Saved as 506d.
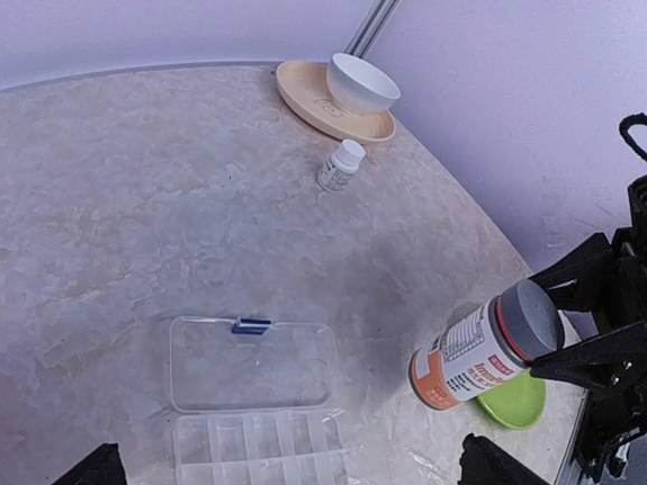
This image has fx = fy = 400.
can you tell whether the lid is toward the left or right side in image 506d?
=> Left.
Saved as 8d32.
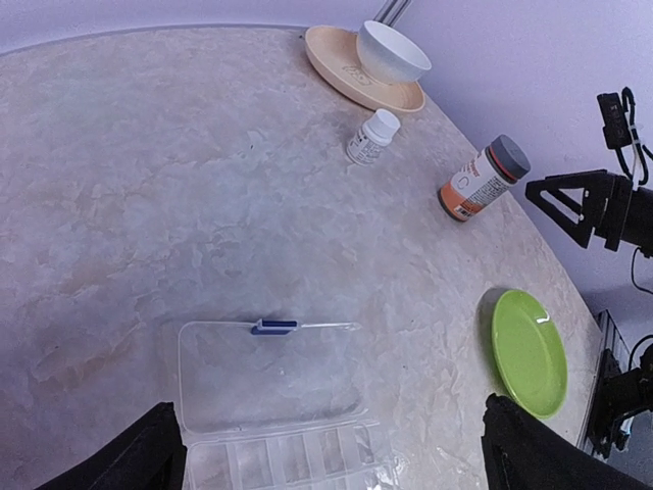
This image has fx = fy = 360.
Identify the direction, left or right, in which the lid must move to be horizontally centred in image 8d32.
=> Left.
